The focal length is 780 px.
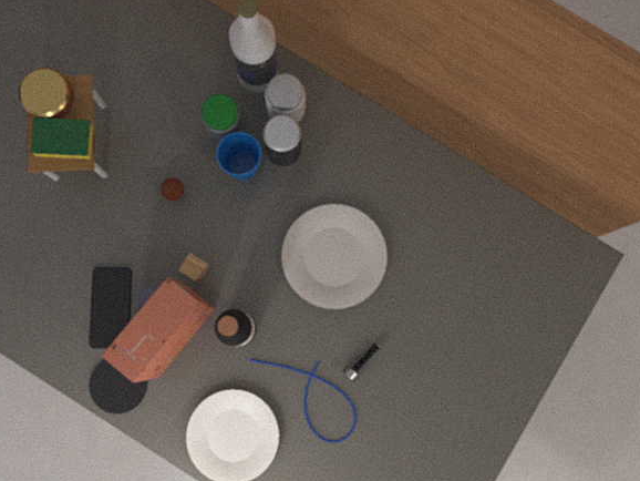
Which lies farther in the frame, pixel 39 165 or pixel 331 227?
pixel 331 227

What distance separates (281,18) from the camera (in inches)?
64.22

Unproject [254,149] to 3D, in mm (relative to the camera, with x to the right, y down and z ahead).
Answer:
(-119, -165, 1412)

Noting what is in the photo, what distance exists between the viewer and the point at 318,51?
5.529 ft

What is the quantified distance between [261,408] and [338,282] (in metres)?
0.264

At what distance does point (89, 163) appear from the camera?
52.32 inches

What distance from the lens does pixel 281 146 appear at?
1.339m

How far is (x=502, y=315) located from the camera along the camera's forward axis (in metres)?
1.431

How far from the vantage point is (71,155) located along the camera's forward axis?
4.304ft

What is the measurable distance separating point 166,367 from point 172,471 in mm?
733

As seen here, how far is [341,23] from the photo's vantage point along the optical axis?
1.479 m

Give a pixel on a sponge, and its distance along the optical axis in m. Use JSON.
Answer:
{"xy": [61, 137], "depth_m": 1.308}

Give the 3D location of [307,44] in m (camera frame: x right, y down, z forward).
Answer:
(-0.028, -0.422, 1.687)

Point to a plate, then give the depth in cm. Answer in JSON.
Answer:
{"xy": [233, 437], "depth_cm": 138.7}

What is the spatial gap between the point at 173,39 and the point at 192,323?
1.831 feet

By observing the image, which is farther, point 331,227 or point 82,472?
point 82,472

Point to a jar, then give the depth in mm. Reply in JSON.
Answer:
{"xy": [285, 96], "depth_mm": 1367}

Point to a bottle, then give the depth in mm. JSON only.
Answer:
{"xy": [253, 47], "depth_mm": 1275}

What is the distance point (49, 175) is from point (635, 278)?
1537mm

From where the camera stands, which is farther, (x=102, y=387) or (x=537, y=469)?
(x=537, y=469)

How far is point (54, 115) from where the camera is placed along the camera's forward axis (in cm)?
131.4
